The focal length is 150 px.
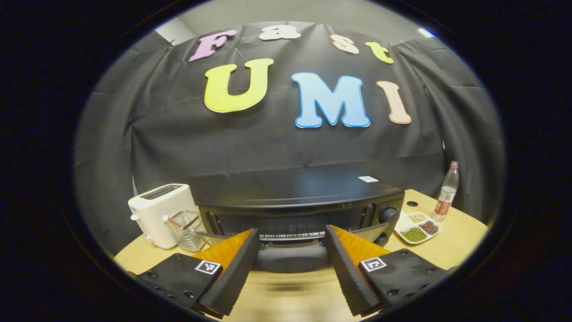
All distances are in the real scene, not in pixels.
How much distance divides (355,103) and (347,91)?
8.5cm

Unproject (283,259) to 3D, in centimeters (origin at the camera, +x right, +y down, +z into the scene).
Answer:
(-0.3, 11.9, 12.3)

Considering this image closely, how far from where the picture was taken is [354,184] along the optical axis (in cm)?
25.4

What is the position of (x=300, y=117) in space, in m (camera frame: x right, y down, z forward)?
(0.063, -0.210, 0.590)

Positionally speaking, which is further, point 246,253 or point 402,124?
point 402,124

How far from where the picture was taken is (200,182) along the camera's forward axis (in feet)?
1.905

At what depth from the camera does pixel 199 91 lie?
544 millimetres

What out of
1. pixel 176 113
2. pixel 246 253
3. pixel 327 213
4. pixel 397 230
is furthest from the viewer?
pixel 176 113

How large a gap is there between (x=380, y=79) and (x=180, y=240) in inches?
48.93

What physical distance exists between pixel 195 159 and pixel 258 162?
0.300 metres

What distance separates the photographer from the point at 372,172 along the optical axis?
1.951ft

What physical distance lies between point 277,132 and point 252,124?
0.368 ft

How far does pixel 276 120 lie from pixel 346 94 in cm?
37.8

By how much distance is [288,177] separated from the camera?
35.7 cm

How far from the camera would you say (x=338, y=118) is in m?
0.596

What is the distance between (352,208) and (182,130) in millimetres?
722

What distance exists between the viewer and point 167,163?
1.783ft

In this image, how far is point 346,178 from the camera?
300 mm

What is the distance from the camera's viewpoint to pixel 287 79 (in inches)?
22.92

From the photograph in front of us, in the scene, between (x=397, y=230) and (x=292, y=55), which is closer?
(x=397, y=230)

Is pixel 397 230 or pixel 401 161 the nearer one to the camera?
pixel 397 230

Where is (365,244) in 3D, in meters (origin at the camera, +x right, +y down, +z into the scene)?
(0.065, 0.078, 0.088)

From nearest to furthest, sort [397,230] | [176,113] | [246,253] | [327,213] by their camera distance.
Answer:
1. [246,253]
2. [327,213]
3. [397,230]
4. [176,113]
